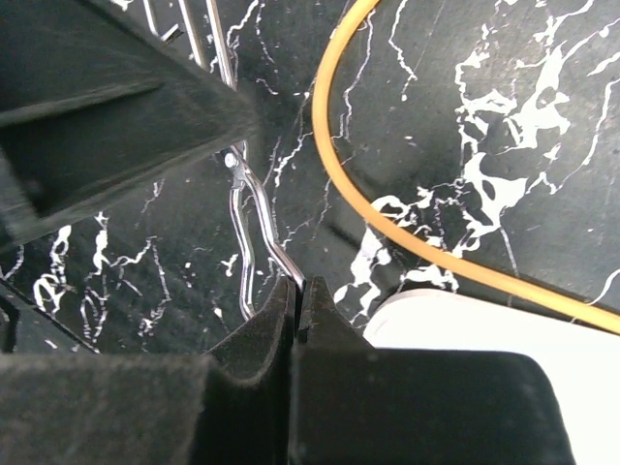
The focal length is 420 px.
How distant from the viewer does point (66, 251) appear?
303mm

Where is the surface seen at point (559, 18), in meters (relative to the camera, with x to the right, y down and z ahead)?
(0.097, -0.083, 0.159)

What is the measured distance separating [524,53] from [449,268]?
3.80 inches

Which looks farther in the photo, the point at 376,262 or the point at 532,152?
the point at 376,262

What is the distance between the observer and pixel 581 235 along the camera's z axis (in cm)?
17.4

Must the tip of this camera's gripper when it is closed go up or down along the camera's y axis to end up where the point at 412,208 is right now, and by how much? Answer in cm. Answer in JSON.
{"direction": "up", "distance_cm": 3.0}

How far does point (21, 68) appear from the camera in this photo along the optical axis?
0.09 m

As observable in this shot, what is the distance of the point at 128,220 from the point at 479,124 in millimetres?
215

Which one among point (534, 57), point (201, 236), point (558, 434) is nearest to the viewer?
point (558, 434)

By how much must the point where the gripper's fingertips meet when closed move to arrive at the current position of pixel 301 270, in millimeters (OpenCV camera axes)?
(-2, 2, 82)

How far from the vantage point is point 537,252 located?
0.598 feet

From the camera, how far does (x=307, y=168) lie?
21.6 centimetres

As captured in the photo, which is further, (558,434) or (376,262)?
(376,262)

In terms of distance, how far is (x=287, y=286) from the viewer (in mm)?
131

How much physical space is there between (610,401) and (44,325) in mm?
381

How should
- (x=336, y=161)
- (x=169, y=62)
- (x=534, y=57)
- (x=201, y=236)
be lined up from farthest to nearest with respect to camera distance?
(x=201, y=236)
(x=336, y=161)
(x=534, y=57)
(x=169, y=62)

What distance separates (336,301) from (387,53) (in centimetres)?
12.6

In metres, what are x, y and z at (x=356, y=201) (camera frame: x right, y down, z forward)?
(0.023, -0.015, 0.206)

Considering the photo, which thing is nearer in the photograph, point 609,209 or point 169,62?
point 169,62

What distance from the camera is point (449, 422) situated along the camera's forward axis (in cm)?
3.0

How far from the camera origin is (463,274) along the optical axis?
0.19m

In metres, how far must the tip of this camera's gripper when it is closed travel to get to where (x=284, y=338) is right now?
0.06

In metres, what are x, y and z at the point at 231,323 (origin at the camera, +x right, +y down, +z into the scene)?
(-0.048, 0.056, 0.260)

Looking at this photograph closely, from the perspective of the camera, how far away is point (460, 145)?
0.18m

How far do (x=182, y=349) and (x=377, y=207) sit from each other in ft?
0.55

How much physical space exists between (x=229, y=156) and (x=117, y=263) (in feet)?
0.39

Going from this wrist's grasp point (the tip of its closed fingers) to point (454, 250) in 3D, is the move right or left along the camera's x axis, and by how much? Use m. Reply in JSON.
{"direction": "right", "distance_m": 0.071}
